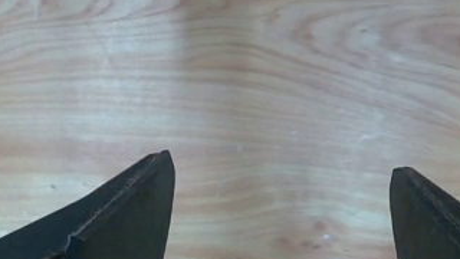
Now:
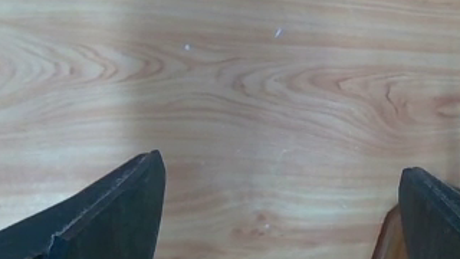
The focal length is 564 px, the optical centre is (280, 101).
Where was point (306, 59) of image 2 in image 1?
[418, 0]
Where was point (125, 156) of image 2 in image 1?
[125, 130]
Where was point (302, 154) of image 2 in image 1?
[391, 144]
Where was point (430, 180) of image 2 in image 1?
on the gripper
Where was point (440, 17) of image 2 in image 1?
out of view
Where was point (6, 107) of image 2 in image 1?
out of view
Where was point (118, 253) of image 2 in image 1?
on the gripper
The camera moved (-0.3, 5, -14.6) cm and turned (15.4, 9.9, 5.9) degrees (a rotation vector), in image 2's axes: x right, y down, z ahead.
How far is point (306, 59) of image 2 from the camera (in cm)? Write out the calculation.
Same point in image 1: (418, 0)
Lens distortion: small
Corrected for the turn = (418, 0) rotated by (-15.4, -9.9, -5.9) degrees = (313, 145)
Disparity in y = 145 - 59 = 86 px
Pixels from centre = 145 - 101 = 44 px
Depth = (focal length * move down - pixels from centre * move ahead) / disparity = (564 * 5 - 44 * (-14.6)) / 86 = (2820 - (-642.4)) / 86 = 3462.4 / 86 = 40.3 cm
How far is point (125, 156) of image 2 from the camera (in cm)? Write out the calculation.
Same point in image 1: (125, 130)
Lens distortion: small
Corrected for the turn = (125, 130) rotated by (-15.4, -9.9, -5.9) degrees = (13, 320)
Disparity in y = 320 - 156 = 164 px
Pixels from centre = 320 - 101 = 219 px
Depth = (focal length * move down - pixels from centre * move ahead) / disparity = (564 * 5 - 219 * (-14.6)) / 164 = (2820 - (-3197.4)) / 164 = 6017.4 / 164 = 36.7 cm
